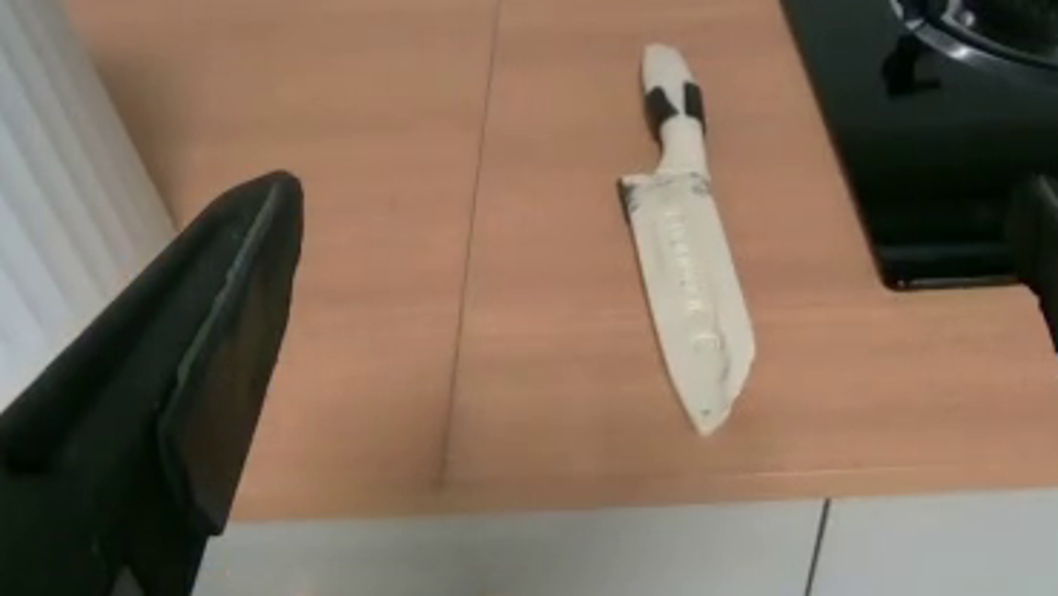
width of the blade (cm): 3.9
